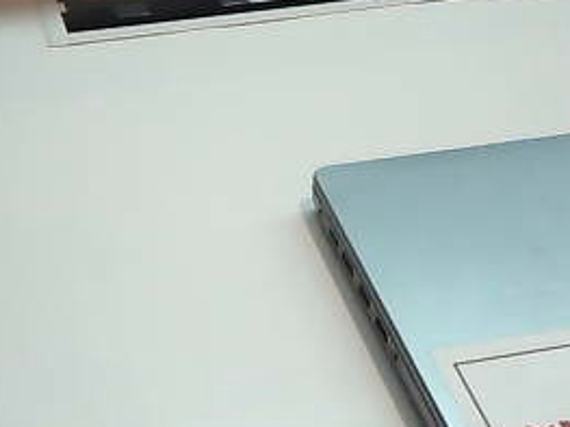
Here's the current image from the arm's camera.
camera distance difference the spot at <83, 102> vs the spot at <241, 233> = 9.0 cm
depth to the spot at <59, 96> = 56.4 cm
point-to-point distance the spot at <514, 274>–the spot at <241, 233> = 12.7 cm
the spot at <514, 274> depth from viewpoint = 41.9 cm
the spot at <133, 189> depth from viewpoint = 49.2 cm
